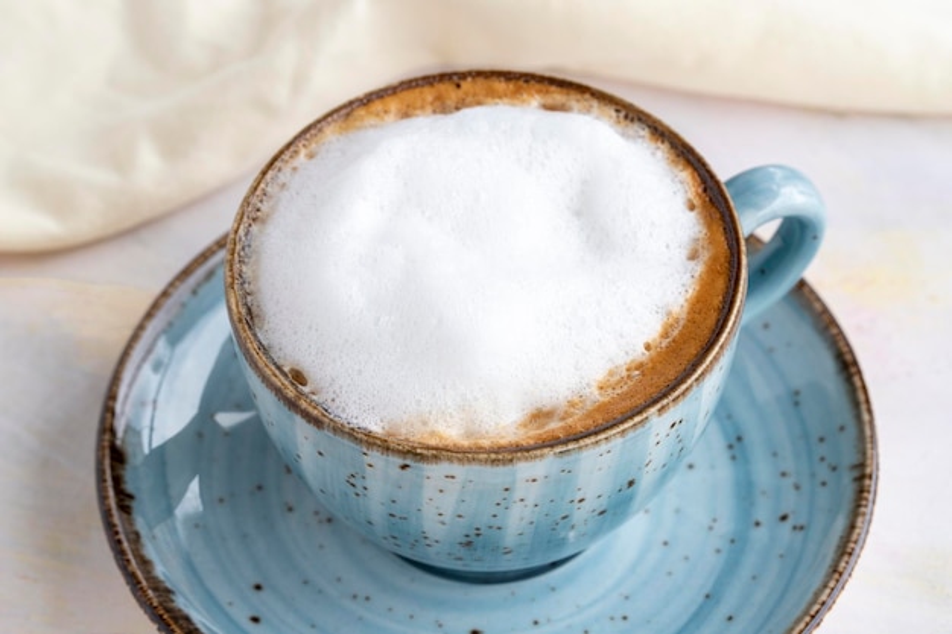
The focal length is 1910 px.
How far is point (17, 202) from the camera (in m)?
0.488
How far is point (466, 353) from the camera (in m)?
0.340
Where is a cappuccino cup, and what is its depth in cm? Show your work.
Location: (499, 309)
Endpoints: (248, 382), (823, 222)
Size in pixels = √((823 − 248)² + (382 − 222)²) = 597 px
Actual size ≈ 11.0 cm
Depth = focal length × actual size ÷ size in pixels = 1910 × 11.0 ÷ 597 = 35.2 cm
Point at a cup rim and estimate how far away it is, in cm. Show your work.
Location: (490, 453)
Endpoints: (230, 317), (745, 271)
Size in pixels = √((745 − 230)² + (317 − 271)²) = 517 px
Actual size ≈ 9.3 cm
Depth = focal length × actual size ÷ size in pixels = 1910 × 9.3 ÷ 517 = 34.4 cm
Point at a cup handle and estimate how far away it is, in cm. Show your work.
Location: (790, 234)
Endpoints: (774, 301), (779, 166)
Size in pixels = √((779 − 774)² + (301 − 166)²) = 135 px
Actual size ≈ 2.7 cm
Depth = focal length × actual size ÷ size in pixels = 1910 × 2.7 ÷ 135 = 38.2 cm
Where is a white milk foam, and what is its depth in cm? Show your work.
Location: (470, 265)
Endpoints: (257, 307), (698, 222)
Size in pixels = √((698 − 257)² + (307 − 222)²) = 449 px
Actual size ≈ 8.3 cm
Depth = focal length × actual size ÷ size in pixels = 1910 × 8.3 ÷ 449 = 35.3 cm
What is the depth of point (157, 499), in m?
0.390
